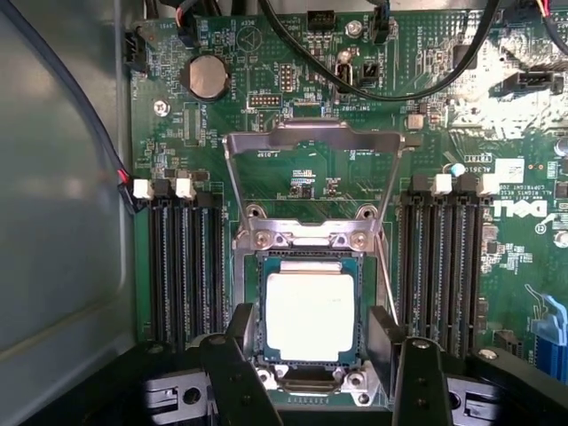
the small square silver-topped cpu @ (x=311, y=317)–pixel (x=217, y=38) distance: 6 in
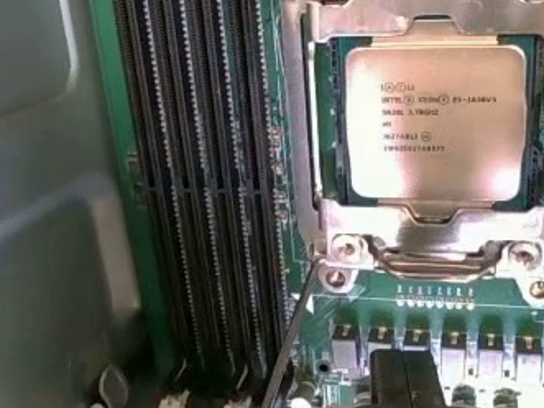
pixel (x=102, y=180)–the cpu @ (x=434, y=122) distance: 4 in
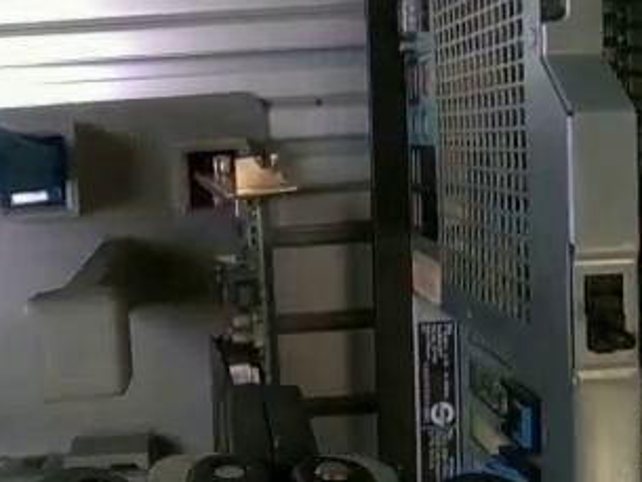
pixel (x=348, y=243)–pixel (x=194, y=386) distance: 4 in
